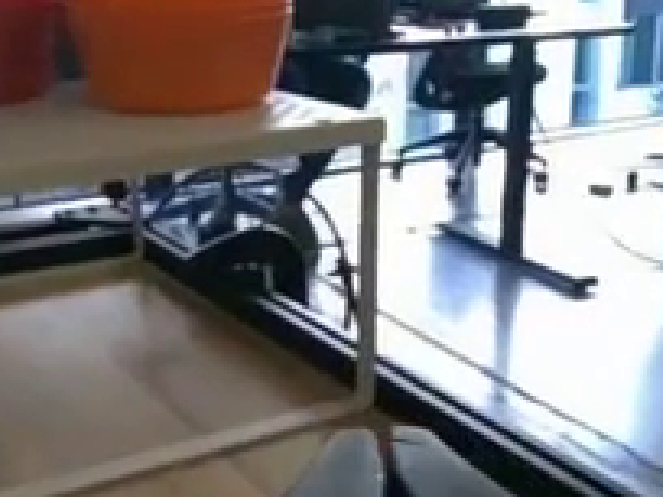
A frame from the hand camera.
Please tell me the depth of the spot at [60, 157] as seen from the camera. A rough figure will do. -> Depth: 0.43 metres.
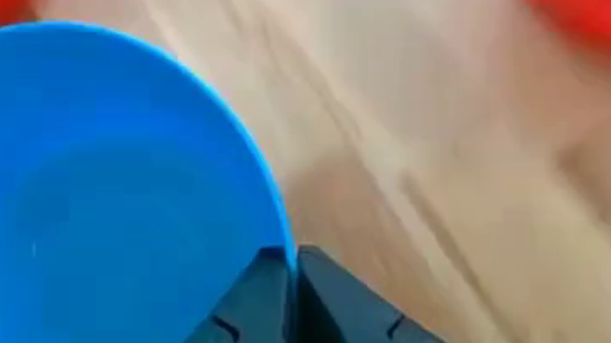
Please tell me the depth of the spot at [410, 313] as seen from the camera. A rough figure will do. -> Depth: 0.19 metres.
